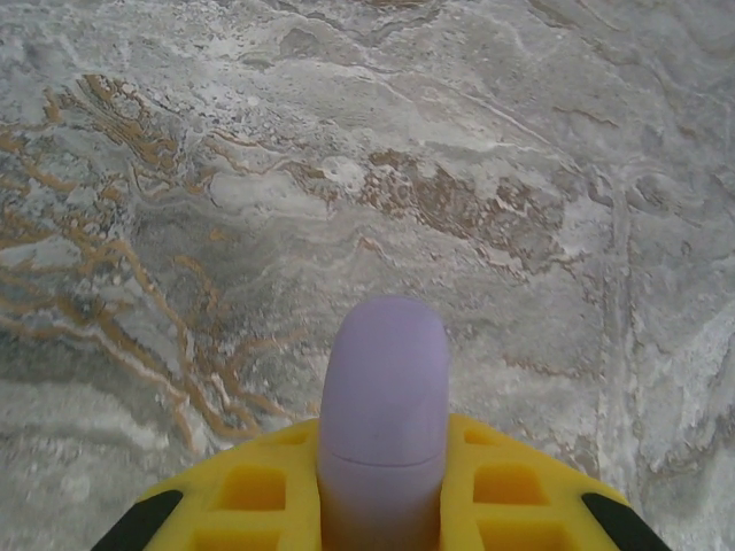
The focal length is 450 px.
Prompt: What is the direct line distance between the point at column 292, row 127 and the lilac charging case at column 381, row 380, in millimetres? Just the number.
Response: 112

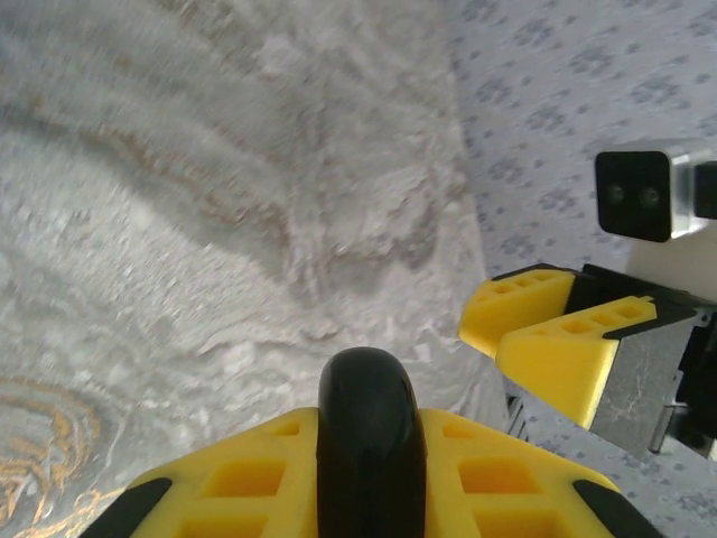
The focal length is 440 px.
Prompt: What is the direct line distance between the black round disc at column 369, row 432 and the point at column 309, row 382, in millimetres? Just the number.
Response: 230

